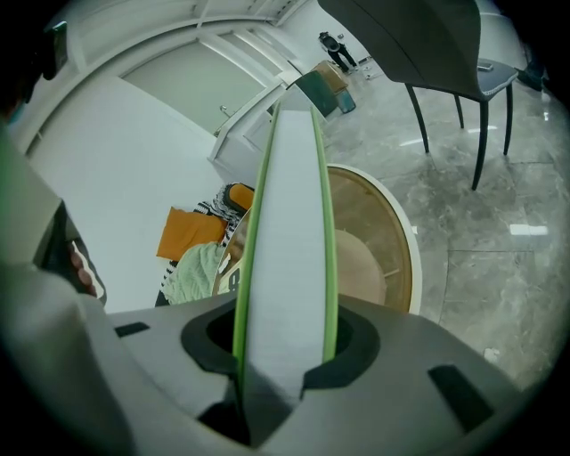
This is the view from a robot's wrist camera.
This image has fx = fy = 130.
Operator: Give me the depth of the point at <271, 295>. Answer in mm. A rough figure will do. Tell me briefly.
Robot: 66 millimeters, roughly.
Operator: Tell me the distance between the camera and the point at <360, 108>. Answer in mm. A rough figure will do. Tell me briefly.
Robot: Maybe 1129 millimeters.
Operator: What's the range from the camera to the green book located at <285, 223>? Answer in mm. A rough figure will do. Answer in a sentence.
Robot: The camera is 80 millimeters from the green book located at <285, 223>.
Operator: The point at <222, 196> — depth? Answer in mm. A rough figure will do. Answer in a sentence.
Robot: The point at <222, 196> sits about 644 millimeters away.
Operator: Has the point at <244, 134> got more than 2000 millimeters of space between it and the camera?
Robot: No.
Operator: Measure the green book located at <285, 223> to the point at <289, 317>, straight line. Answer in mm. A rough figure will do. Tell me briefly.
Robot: About 52 millimeters apart.
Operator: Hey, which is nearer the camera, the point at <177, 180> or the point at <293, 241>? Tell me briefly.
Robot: the point at <293, 241>
